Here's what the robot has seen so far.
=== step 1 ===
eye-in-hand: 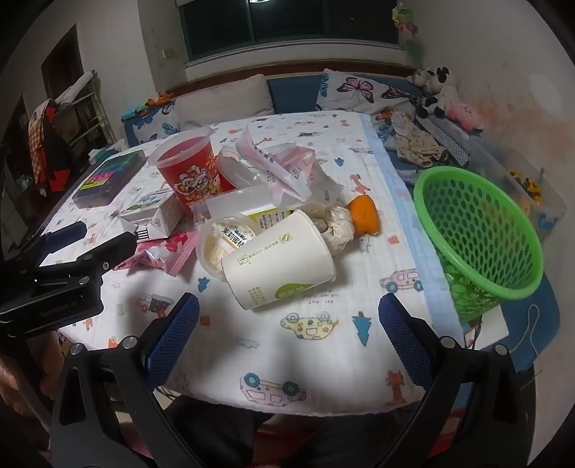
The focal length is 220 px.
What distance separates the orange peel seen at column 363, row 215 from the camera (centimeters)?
24.1 cm
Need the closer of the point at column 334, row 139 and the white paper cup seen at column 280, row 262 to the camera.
the white paper cup seen at column 280, row 262
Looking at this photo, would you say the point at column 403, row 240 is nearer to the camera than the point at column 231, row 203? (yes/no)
yes
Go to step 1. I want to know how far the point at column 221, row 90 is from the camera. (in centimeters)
106.3 cm
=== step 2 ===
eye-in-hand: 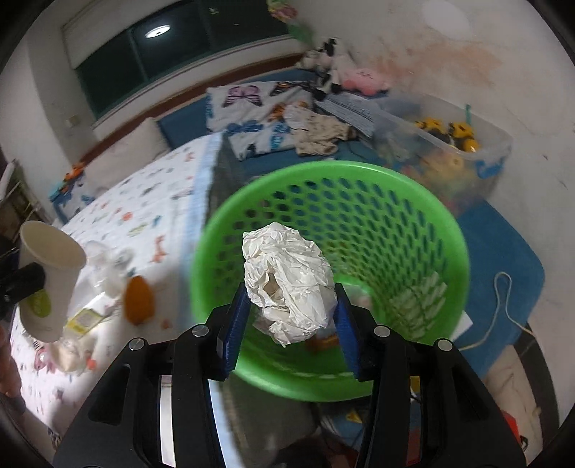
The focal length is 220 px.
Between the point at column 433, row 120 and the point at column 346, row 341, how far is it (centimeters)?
65.9 cm
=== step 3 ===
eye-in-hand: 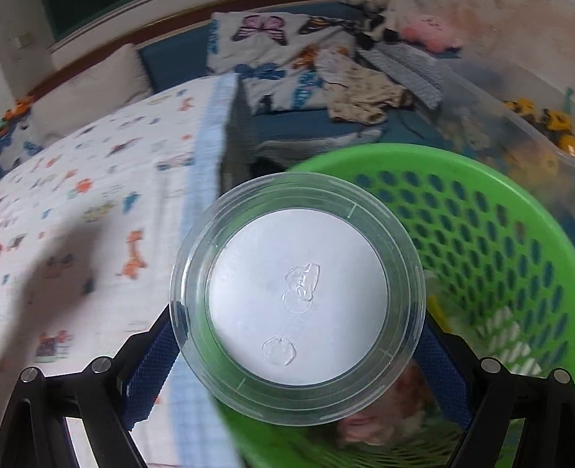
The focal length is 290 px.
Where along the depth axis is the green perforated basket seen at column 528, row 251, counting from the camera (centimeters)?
18.1 cm
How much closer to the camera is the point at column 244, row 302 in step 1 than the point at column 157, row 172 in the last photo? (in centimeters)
10.8 cm
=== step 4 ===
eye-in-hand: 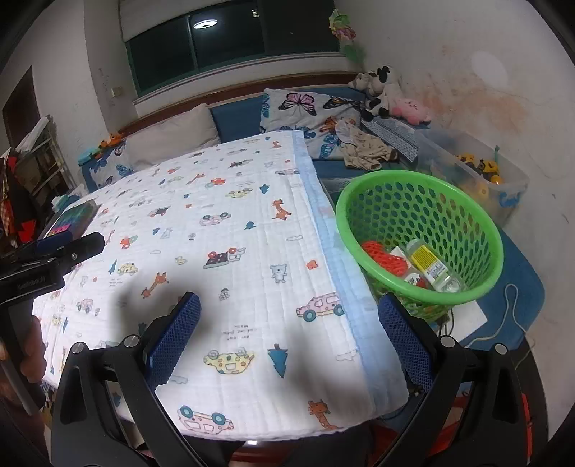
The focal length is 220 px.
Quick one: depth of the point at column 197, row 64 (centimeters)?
150.4 cm
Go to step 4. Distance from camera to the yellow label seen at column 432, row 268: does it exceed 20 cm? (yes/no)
yes
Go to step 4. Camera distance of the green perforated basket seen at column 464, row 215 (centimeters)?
30.3 cm
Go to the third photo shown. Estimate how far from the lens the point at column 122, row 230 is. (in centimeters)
23.2 cm
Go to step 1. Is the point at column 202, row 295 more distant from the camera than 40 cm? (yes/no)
no
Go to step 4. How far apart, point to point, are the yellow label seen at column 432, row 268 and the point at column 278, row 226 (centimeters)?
25.4 cm
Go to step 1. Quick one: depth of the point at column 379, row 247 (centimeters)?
23.5 cm
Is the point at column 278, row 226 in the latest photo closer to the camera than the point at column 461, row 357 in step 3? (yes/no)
no
